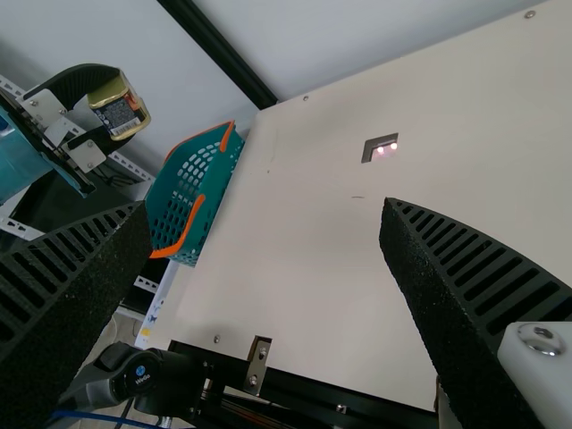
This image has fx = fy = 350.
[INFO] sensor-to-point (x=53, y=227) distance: 1140 millimeters
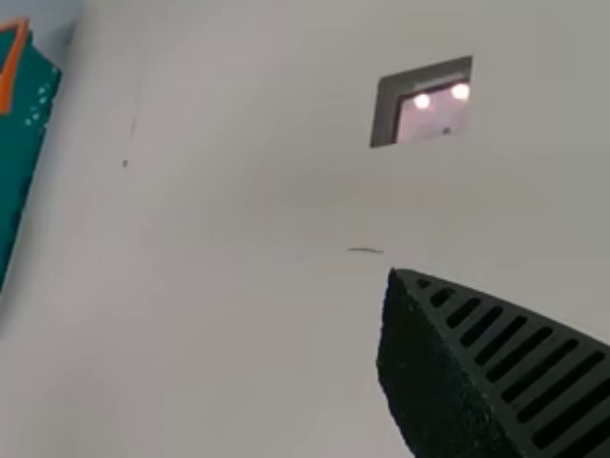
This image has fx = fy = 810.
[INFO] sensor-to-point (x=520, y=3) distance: 512 millimeters
